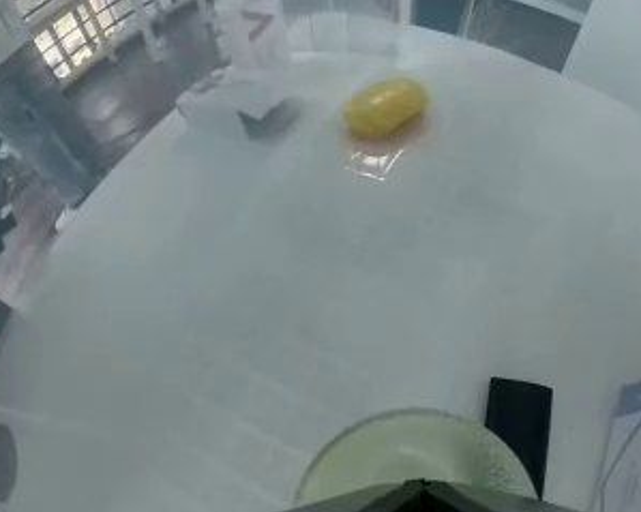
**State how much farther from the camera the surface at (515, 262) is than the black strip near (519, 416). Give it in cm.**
The camera's distance to the surface at (515, 262) is greater than its distance to the black strip near (519, 416) by 6.4cm.

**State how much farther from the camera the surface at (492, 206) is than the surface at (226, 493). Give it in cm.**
The camera's distance to the surface at (492, 206) is greater than its distance to the surface at (226, 493) by 7.2cm.

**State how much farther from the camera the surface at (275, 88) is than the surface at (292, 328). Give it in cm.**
The camera's distance to the surface at (275, 88) is greater than its distance to the surface at (292, 328) by 11.2cm.

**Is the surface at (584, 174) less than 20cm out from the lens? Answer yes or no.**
No.

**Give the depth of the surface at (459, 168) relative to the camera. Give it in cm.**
The camera sees the surface at (459, 168) at a depth of 26.9cm.

